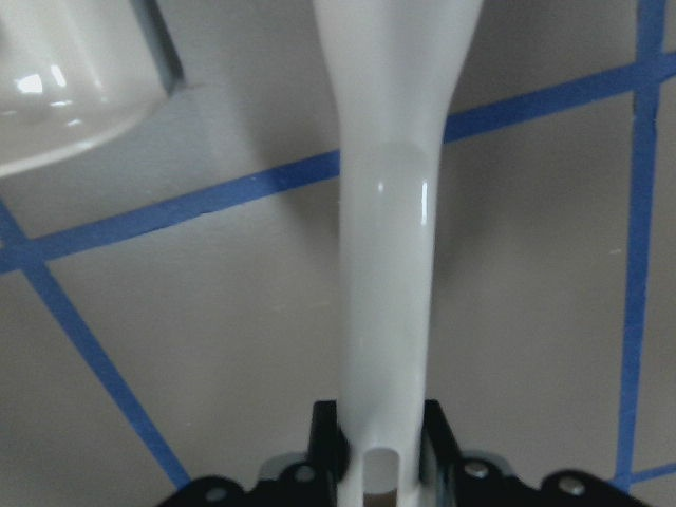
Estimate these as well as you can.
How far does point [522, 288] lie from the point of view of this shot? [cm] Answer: It's about 21.6 cm away.
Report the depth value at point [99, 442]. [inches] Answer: 9.3 in or so.
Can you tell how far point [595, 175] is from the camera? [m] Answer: It's roughly 0.192 m from the lens.
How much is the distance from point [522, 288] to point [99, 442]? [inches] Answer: It's about 8.3 in.
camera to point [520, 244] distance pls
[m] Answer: Its depth is about 0.204 m.
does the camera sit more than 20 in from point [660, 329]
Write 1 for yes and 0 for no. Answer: 0
